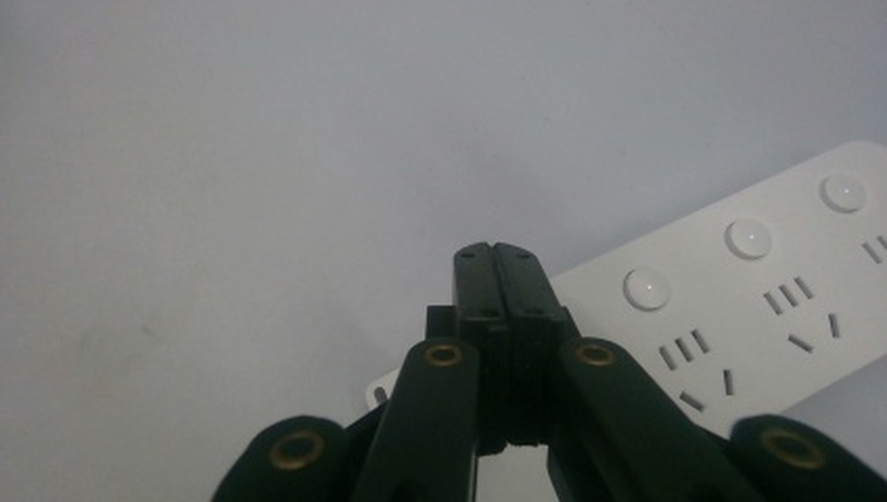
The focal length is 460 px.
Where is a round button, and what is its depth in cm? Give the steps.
Location: (647, 291)
Endpoints: (630, 272), (661, 304)
Span in the image = sqrt((661 - 630)**2 + (304 - 272)**2) = 45 px
Real span ~ 1.4 cm
Depth = focal length * real span / span in the image = 460 * 1.4 / 45 = 14.3 cm
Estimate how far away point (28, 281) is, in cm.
18.1
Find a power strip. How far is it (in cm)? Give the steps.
Location: (737, 298)
Endpoints: (714, 206), (803, 398)
Span in the image = sqrt((803 - 714)**2 + (398 - 206)**2) = 212 px
Real span ~ 6.6 cm
Depth = focal length * real span / span in the image = 460 * 6.6 / 212 = 14.3 cm
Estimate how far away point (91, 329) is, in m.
0.17
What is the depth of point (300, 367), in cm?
17.1
